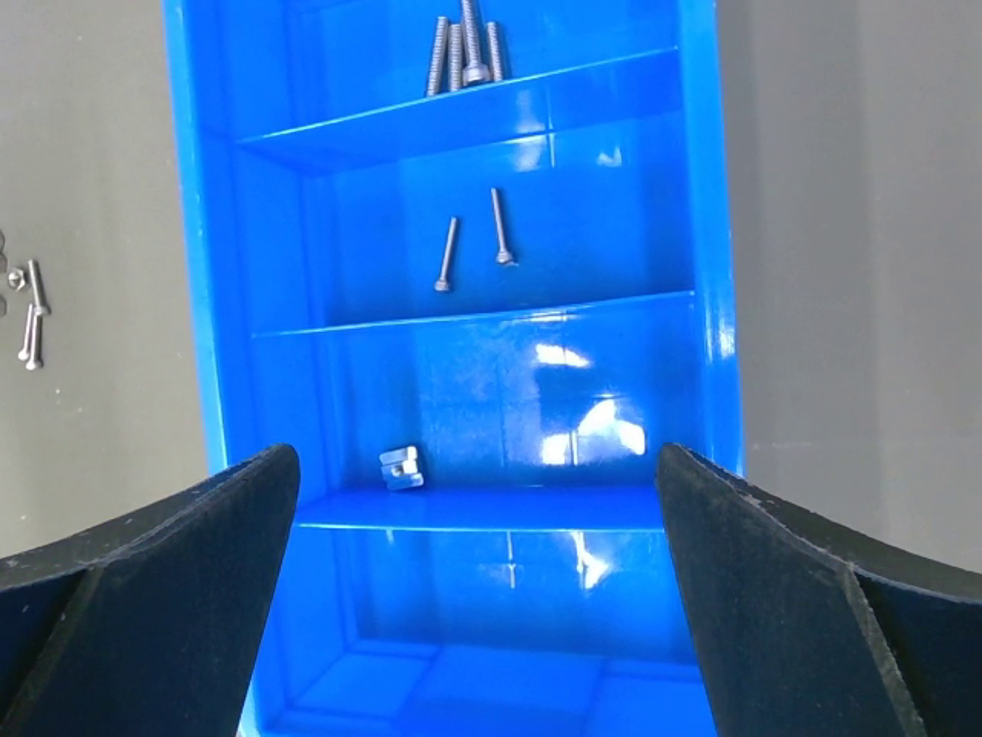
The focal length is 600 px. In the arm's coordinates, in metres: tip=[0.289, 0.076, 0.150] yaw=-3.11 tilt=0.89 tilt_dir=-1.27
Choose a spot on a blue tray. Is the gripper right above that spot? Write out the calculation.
Blue tray: pixel (496, 599)
Going straight down, the gripper lands at: (569, 412)
Error right in the picture ≈ -0.035 m
Error up in the picture ≈ -0.094 m
Picture right, in the arm's axes = (cos(yaw), sin(yaw)) = (cos(-3.11), sin(-3.11)) = (-1.000, -0.032)
Picture up, in the arm's axes = (-sin(yaw), cos(yaw)) = (0.032, -1.000)
Move = error right · picture right + error up · picture up = -0.035 · (-1.000, -0.032) + (-0.094) · (0.032, -1.000) = (0.032, 0.095) m
Target = tip + move = (0.289, 0.076) + (0.032, 0.095) = (0.321, 0.171) m
Distance to move = √(0.032² + 0.095²) = 0.100 m
Lined up (within 0.02 m)? 0.100 ≥ 0.02, so no
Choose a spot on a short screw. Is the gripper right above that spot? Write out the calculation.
Short screw: pixel (441, 284)
Going straight down, the gripper lands at: (569, 412)
Error right in the picture ≈ -0.059 m
Error up in the picture ≈ 0.059 m
Picture right, in the arm's axes = (cos(yaw), sin(yaw)) = (cos(-3.11), sin(-3.11)) = (-1.000, -0.032)
Picture up, in the arm's axes = (-sin(yaw), cos(yaw)) = (0.032, -1.000)
Move = error right · picture right + error up · picture up = -0.059 · (-1.000, -0.032) + 0.059 · (0.032, -1.000) = (0.061, -0.057) m
Target = tip + move = (0.289, 0.076) + (0.061, -0.057) = (0.350, 0.019) m
Distance to move = √(0.061² + (-0.057)²) = 0.083 m
Lined up (within 0.02 m)? 0.083 ≥ 0.02, so no
